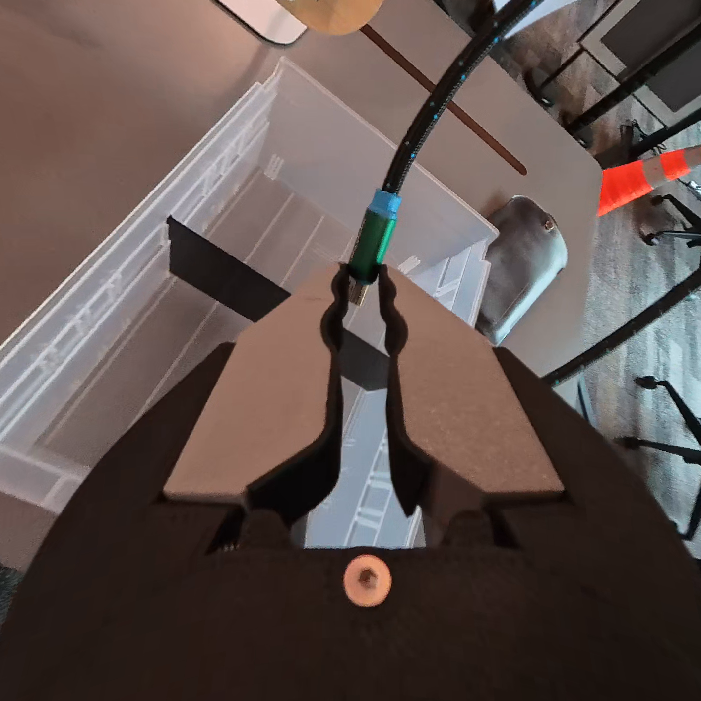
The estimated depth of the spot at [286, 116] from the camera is 29.2 cm.
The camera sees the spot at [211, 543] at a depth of 6.2 cm.
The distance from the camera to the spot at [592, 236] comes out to 57.3 cm.
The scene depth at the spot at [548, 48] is 224.6 cm.
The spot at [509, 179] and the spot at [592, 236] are 17.2 cm apart.
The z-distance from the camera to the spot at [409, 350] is 9.6 cm.
